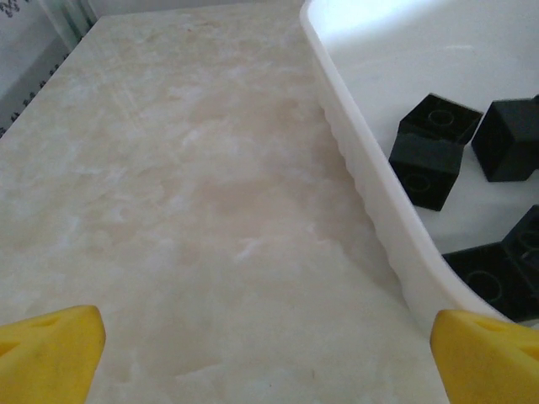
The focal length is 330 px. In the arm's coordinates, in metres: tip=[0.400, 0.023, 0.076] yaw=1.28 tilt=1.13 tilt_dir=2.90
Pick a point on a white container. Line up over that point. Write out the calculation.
White container: pixel (384, 54)
Where the gripper would land: (280, 373)
Error right in the image ≈ 0.083 m
Error up in the image ≈ 0.210 m
Image right, in the arm's axes = (cos(yaw), sin(yaw)) = (cos(1.28), sin(1.28)) = (0.287, 0.958)
Image up, in the arm's axes = (-sin(yaw), cos(yaw)) = (-0.958, 0.287)
Move = error right × image right + error up × image up = 0.083 × (0.287, 0.958) + 0.210 × (-0.958, 0.287) = (-0.177, 0.140) m
Target = tip + move = (0.400, 0.023) + (-0.177, 0.140) = (0.223, 0.163) m
Distance to move = √((-0.177)² + 0.140²) = 0.226 m
Already lined up (within 0.02 m)? 0.226 ≥ 0.02, so no
